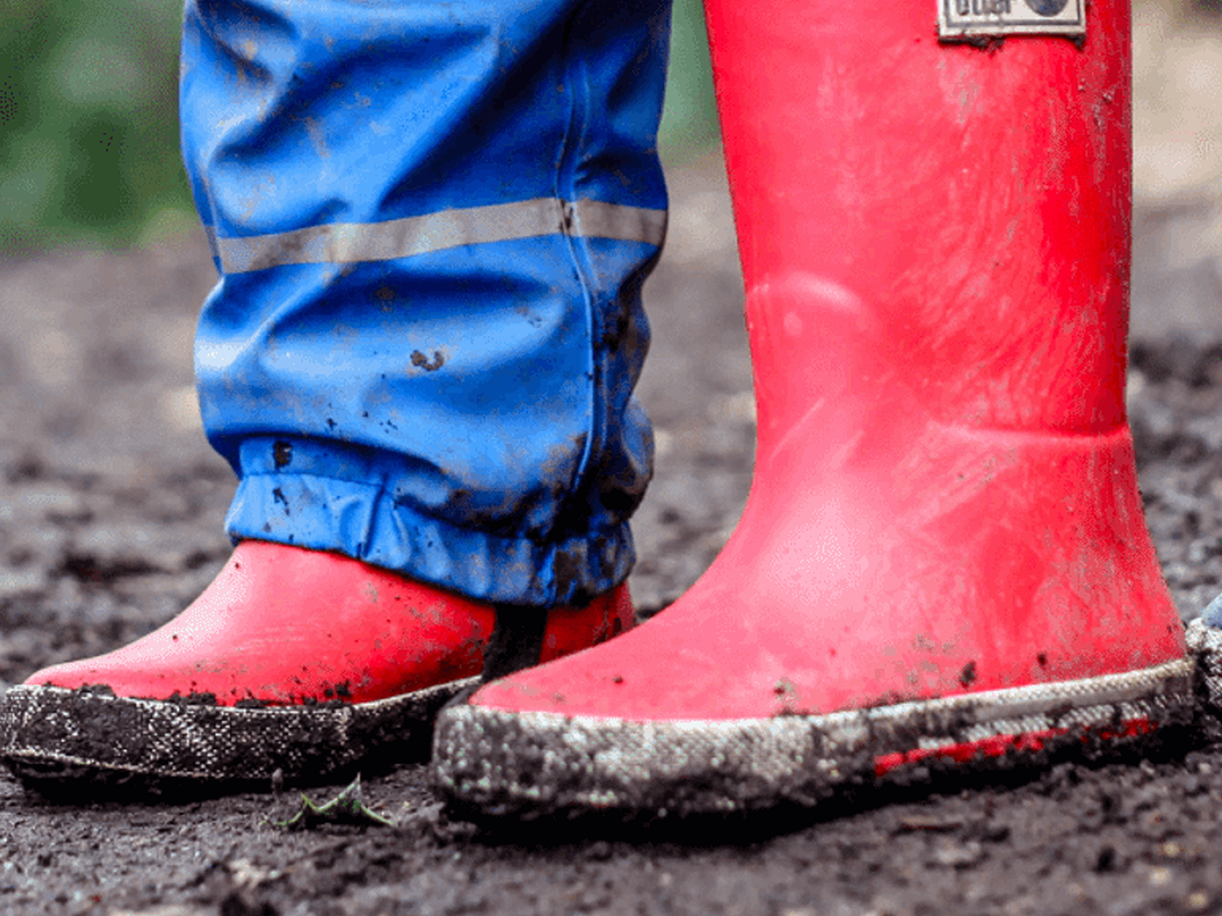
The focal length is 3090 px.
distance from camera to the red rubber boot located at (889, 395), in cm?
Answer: 73.9 centimeters
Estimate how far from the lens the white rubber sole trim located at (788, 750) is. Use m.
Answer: 0.701 meters
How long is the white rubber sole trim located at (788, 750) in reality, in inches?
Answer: 6.7 inches
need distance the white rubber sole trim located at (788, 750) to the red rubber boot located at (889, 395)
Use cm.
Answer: 9.0 centimeters
